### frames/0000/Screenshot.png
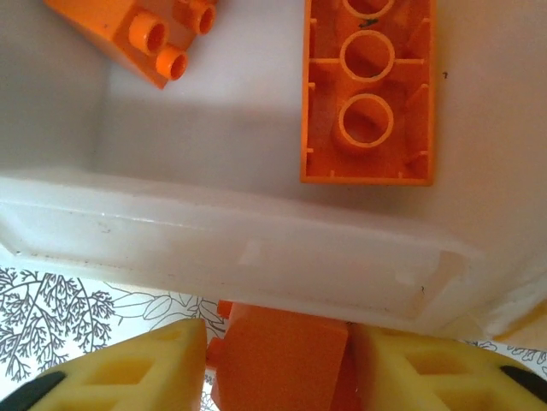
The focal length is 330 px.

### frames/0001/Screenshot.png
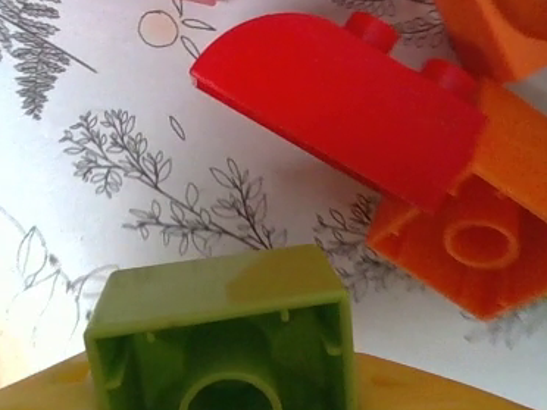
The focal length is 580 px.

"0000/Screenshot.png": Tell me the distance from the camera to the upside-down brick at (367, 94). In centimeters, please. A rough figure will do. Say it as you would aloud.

eight centimetres

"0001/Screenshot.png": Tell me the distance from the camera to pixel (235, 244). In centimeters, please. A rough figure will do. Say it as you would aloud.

thirteen centimetres

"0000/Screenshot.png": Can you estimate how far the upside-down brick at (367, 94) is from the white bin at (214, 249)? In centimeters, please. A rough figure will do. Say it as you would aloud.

five centimetres

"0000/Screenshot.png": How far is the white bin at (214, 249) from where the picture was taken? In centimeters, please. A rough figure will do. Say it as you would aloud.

seven centimetres

